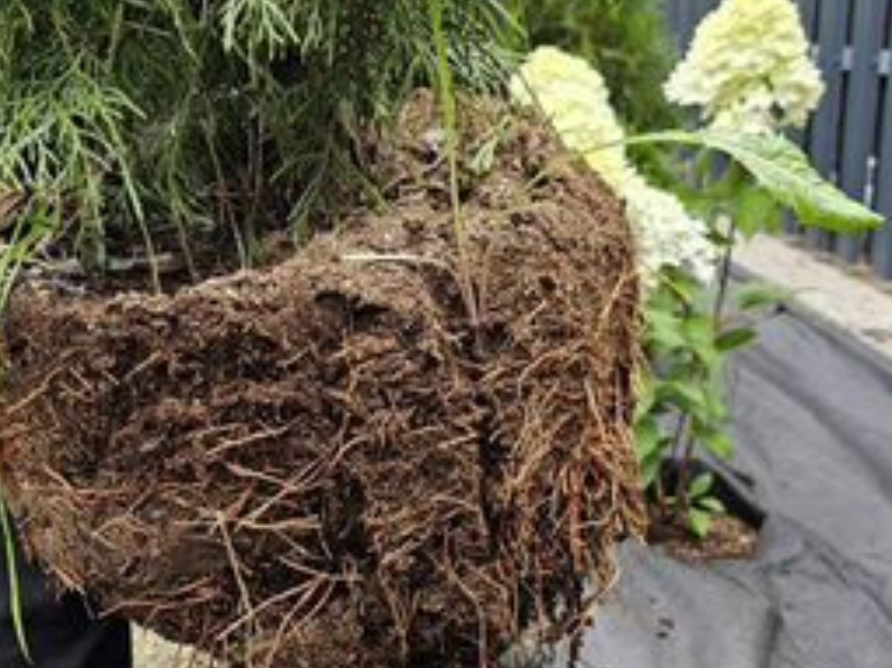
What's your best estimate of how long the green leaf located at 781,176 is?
0.143 m

